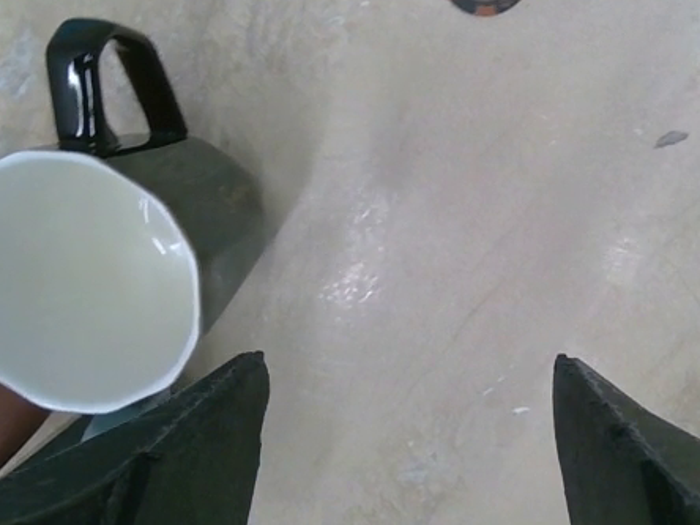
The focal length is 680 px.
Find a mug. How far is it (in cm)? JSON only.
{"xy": [172, 163], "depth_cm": 22.7}
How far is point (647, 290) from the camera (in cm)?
31.6
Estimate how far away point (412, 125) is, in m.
0.296
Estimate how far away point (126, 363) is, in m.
0.210
